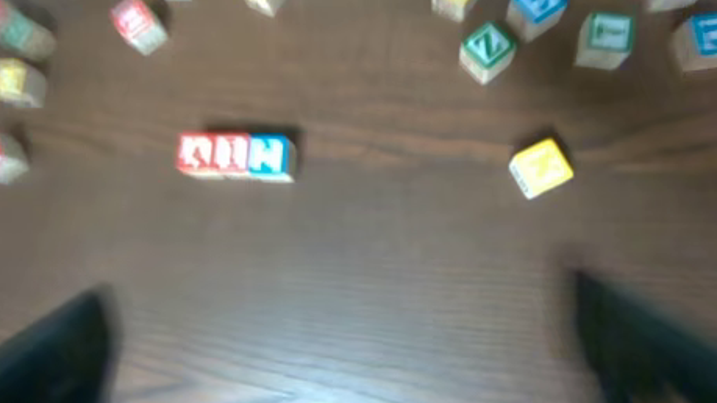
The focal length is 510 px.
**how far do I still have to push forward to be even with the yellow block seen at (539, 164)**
around 0.243 m

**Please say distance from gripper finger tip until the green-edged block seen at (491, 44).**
around 0.328 m

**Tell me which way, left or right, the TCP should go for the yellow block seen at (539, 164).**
right

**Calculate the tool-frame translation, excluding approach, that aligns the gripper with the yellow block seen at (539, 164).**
0.147 m to the right, then 0.093 m down

